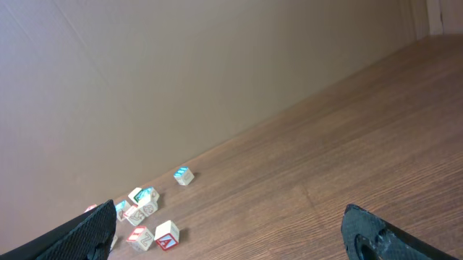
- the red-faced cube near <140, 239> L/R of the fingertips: Left
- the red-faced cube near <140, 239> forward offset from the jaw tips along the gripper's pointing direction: 22.0 centimetres
